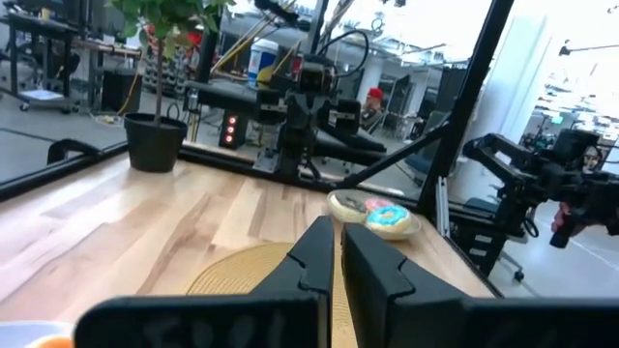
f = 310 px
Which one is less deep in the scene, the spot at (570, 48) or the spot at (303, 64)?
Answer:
The spot at (303, 64)
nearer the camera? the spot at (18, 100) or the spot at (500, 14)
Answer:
The spot at (500, 14)
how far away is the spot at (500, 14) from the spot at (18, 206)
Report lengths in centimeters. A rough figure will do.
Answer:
82 centimetres
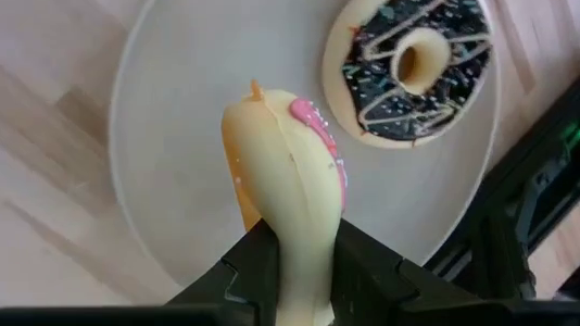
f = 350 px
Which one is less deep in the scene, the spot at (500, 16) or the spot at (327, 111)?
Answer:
The spot at (327, 111)
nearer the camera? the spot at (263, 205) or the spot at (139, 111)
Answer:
The spot at (263, 205)
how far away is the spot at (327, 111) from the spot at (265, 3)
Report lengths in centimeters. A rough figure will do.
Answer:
6 centimetres
